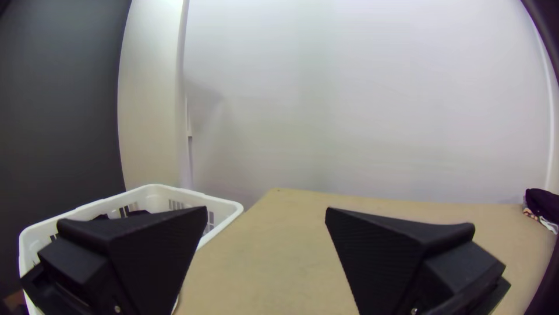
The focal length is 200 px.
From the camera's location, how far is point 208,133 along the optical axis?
2.411 ft

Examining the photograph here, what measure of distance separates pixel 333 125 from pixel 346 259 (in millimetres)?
559

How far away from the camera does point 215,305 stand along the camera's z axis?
0.635ft

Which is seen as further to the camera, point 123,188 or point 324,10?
point 123,188

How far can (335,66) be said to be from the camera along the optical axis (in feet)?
1.778

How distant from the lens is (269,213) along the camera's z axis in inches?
17.65

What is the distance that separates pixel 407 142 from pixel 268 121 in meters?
0.460

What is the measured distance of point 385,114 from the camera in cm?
52.1

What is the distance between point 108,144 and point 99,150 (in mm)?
68

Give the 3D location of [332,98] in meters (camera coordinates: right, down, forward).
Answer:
(0.206, -0.191, 0.571)

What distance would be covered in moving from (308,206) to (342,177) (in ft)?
0.666

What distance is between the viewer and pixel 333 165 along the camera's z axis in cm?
61.3

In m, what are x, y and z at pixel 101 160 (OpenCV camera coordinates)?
(-0.937, -0.007, 0.867)

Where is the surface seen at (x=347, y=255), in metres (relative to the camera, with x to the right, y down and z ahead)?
(0.038, 0.043, 0.080)

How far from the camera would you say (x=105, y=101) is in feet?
2.734

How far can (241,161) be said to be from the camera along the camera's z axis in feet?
2.358

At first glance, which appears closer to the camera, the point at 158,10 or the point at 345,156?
the point at 345,156

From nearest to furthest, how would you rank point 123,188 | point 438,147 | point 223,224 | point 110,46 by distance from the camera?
1. point 223,224
2. point 438,147
3. point 110,46
4. point 123,188

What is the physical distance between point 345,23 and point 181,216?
682 millimetres

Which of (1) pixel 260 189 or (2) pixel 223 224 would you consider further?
(1) pixel 260 189

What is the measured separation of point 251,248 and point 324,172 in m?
0.393

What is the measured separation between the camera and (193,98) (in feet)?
2.377

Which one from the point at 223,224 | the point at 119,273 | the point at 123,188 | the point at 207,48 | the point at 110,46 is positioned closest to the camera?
the point at 119,273
